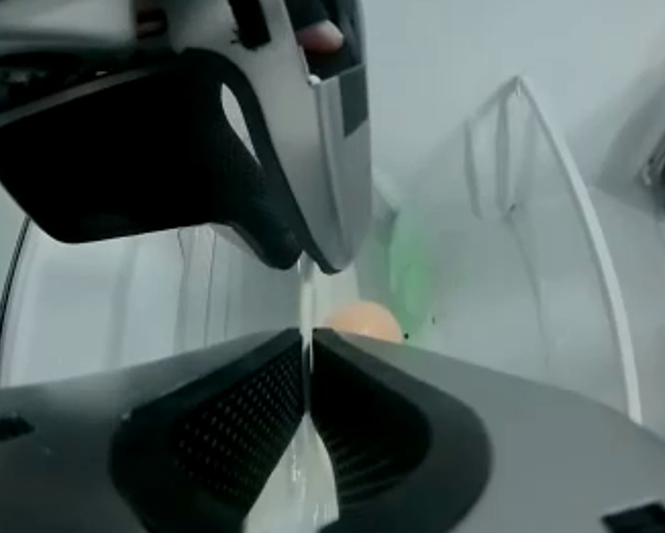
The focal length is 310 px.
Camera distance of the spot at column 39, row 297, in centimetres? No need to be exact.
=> 17 cm
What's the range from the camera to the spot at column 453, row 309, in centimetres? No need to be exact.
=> 45 cm
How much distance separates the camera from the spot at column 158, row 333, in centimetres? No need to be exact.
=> 25 cm
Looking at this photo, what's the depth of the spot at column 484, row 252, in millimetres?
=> 443 mm
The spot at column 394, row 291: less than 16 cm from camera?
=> nope
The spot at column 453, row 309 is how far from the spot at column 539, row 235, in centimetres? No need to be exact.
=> 16 cm
